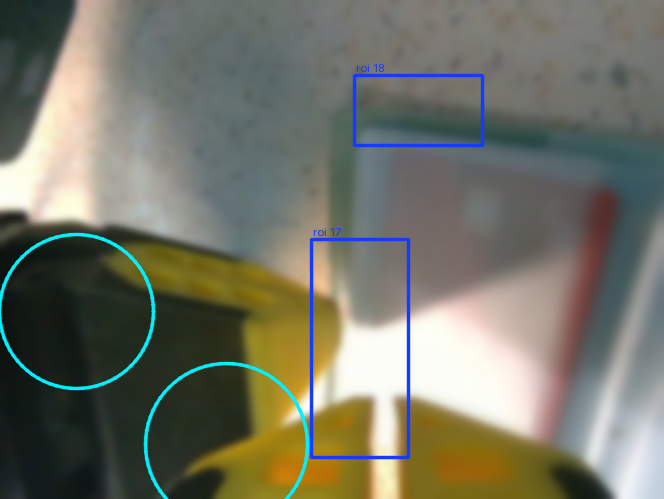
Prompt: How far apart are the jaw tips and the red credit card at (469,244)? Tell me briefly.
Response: Distance is 4.9 cm.

